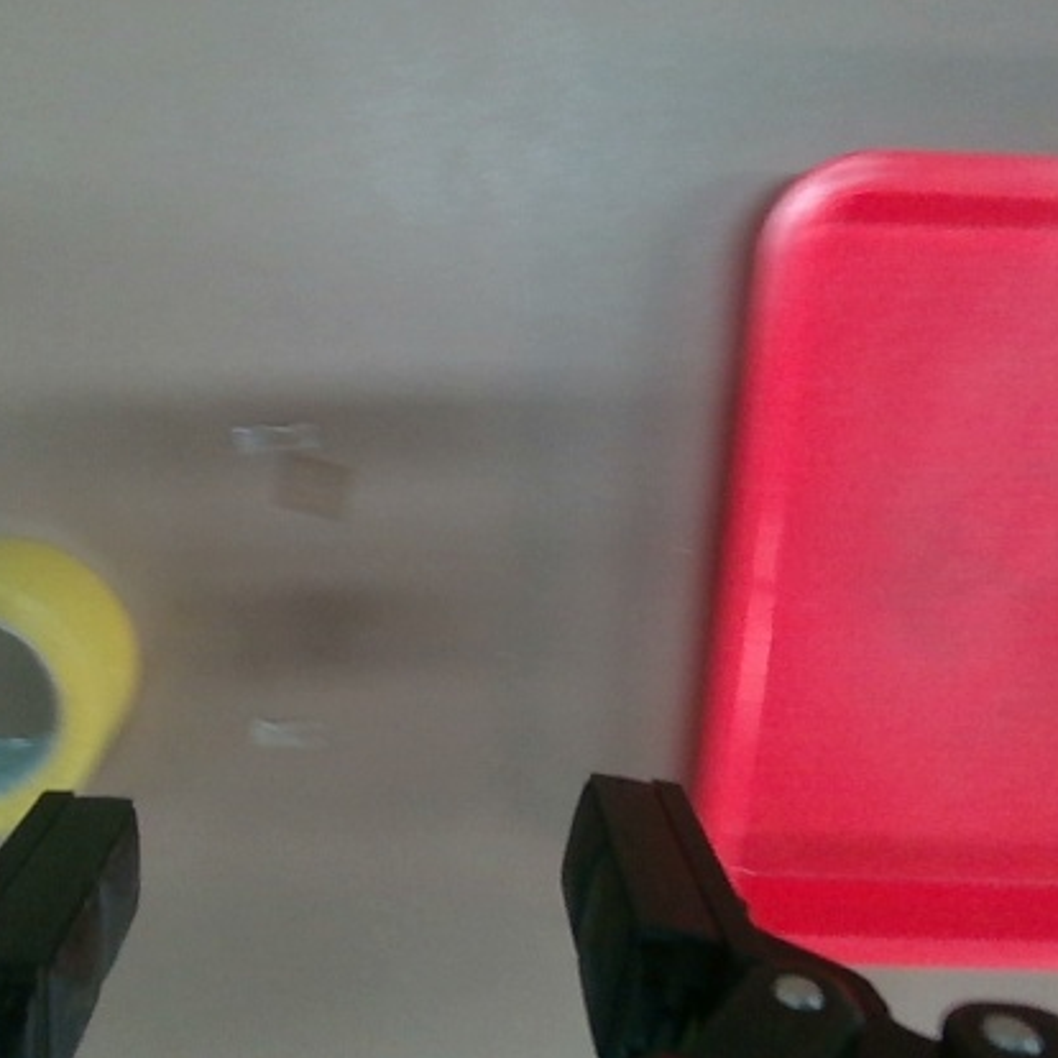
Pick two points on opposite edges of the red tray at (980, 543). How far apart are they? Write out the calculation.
True span ≈ 33.4 cm
Opposite edges: (964, 154), (964, 967)
Span in pixels = 967 − 154 = 813 px
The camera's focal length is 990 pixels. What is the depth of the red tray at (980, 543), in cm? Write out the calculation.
Depth = focal length × true span ÷ span in pixels = 990 × 33.4 ÷ 813 = 40.7 cm
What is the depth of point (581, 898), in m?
0.198
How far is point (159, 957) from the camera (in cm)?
45.6
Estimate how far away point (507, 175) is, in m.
0.376
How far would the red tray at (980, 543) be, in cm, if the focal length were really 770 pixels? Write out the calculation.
Depth = focal length × true span ÷ span in pixels = 770 × 33.4 ÷ 813 = 31.6 cm
